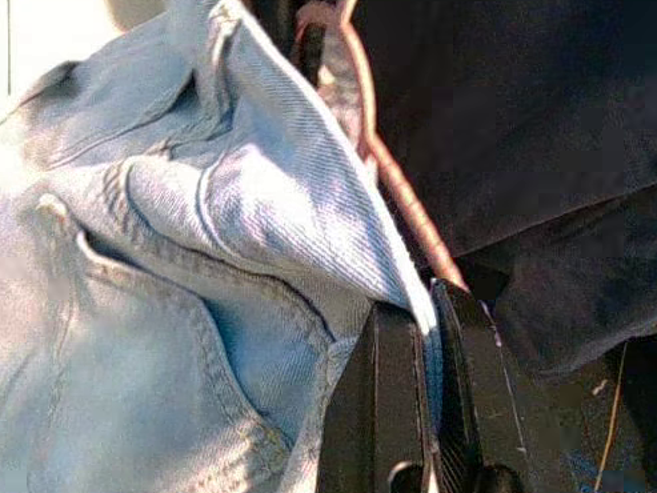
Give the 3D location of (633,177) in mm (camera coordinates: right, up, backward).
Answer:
(189, 42, -318)

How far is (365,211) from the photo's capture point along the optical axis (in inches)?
3.73

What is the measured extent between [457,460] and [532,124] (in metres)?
0.305

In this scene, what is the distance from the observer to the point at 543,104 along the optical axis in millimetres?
326

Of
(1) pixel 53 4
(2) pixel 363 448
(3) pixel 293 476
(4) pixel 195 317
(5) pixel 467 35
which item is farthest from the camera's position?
(1) pixel 53 4

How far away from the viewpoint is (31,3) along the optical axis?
0.930 metres

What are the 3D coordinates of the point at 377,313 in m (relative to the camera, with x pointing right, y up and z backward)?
(0.008, -0.011, -0.088)

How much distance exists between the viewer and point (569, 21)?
298mm

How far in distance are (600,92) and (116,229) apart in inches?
10.99

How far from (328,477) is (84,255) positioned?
14.0 cm

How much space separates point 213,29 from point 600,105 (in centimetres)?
25.3

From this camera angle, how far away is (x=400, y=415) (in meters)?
0.072

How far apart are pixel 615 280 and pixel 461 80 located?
17.6 cm

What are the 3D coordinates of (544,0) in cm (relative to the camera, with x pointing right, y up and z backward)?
(12.6, 14.3, -30.0)

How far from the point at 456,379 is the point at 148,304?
0.360ft

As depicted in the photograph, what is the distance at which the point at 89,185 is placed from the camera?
0.167 m

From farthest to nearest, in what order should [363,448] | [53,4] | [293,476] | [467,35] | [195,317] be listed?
[53,4]
[467,35]
[195,317]
[293,476]
[363,448]

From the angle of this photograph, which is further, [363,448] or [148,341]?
[148,341]

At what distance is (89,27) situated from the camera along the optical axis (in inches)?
37.95

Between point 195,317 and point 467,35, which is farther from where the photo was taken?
point 467,35

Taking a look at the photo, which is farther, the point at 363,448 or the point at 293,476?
the point at 293,476

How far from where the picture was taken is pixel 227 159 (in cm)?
12.9

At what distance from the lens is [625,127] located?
12.05 inches
